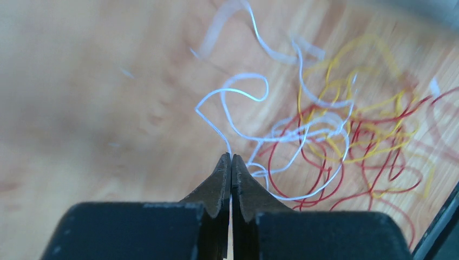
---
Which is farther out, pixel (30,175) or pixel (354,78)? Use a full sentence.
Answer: Checking pixel (30,175) against pixel (354,78), the farther from the camera turns out to be pixel (354,78).
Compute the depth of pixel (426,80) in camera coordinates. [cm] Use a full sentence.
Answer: Looking through the camera, pixel (426,80) is about 25.5 centimetres away.
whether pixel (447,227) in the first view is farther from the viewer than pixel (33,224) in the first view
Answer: yep
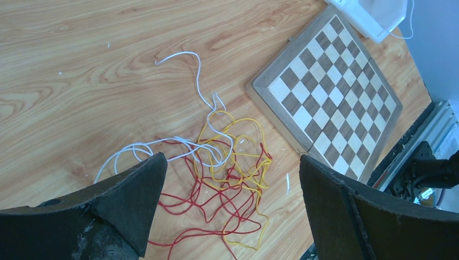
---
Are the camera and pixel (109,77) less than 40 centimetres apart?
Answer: yep
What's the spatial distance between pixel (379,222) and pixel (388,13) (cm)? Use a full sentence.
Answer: The real-world distance between pixel (379,222) and pixel (388,13) is approximately 58.0 centimetres.
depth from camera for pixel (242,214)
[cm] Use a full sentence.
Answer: Pixel (242,214) appears at a camera distance of 33.9 centimetres.
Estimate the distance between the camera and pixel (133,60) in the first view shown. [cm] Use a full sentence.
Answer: The image puts pixel (133,60) in the first view shown at a depth of 19.4 centimetres.
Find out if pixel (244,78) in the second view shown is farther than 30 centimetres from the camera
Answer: yep
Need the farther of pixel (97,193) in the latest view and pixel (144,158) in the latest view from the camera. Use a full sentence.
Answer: As for pixel (97,193) in the latest view and pixel (144,158) in the latest view, the farther away is pixel (144,158) in the latest view.
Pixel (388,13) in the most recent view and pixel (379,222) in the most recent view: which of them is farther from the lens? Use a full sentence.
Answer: Between pixel (388,13) in the most recent view and pixel (379,222) in the most recent view, the greater distance from the camera belongs to pixel (388,13) in the most recent view.
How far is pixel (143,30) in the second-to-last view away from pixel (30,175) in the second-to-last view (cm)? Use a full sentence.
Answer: Between pixel (143,30) in the second-to-last view and pixel (30,175) in the second-to-last view, the distance is 15.9 centimetres.
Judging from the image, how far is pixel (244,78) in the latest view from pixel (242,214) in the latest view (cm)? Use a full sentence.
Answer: Measured in 3D, the distance from pixel (244,78) in the latest view to pixel (242,214) in the latest view is 20.8 centimetres.
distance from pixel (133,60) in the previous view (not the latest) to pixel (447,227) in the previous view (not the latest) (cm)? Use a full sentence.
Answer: From pixel (133,60) in the previous view (not the latest) to pixel (447,227) in the previous view (not the latest) it is 44.1 centimetres.
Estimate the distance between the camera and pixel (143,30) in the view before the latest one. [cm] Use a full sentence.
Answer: Measured from the camera, pixel (143,30) in the view before the latest one is 19.1 centimetres away.
